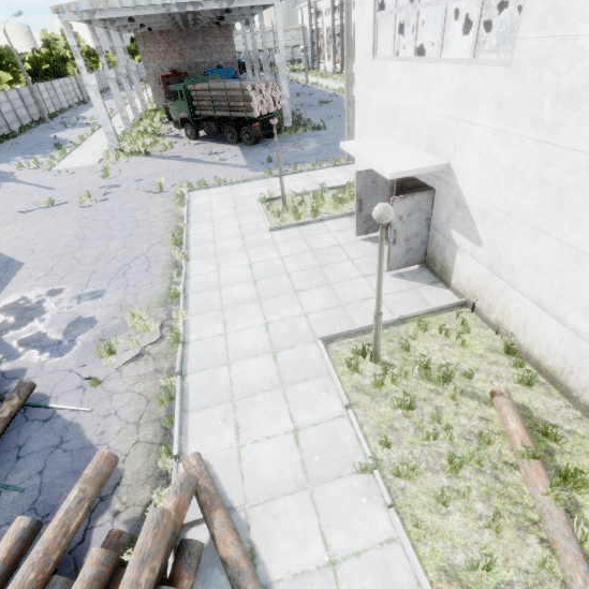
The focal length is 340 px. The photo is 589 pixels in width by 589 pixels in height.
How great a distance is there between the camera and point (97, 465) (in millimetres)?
5201

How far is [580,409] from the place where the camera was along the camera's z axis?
576cm

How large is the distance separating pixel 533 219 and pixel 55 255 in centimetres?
1458

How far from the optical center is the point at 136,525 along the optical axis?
5223mm

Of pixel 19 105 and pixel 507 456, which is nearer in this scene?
pixel 507 456

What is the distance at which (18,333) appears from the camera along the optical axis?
30.5ft

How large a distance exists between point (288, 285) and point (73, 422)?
5.69 metres

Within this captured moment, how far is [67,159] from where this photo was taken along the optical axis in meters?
25.2

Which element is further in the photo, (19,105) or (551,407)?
(19,105)

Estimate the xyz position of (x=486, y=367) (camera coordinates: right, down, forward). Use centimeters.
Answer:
(385, 146, 674)

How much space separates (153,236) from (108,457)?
9.53 m

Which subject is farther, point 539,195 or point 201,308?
point 201,308

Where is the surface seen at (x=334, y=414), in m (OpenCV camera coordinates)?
(0.74, 2.20, 6.30)

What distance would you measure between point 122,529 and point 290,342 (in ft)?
14.2

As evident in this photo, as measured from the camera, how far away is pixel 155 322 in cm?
904

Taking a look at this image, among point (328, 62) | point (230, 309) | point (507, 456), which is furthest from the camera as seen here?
point (328, 62)

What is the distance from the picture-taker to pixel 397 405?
6.18 meters

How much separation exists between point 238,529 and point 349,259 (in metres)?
7.51

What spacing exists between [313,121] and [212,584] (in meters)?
29.7

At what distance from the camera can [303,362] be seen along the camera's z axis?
739 cm

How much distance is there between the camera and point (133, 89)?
2816 inches

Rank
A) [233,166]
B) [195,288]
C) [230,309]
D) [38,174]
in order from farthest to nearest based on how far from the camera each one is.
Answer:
[38,174]
[233,166]
[195,288]
[230,309]

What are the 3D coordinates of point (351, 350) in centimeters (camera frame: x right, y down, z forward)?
(124, 120, 736)
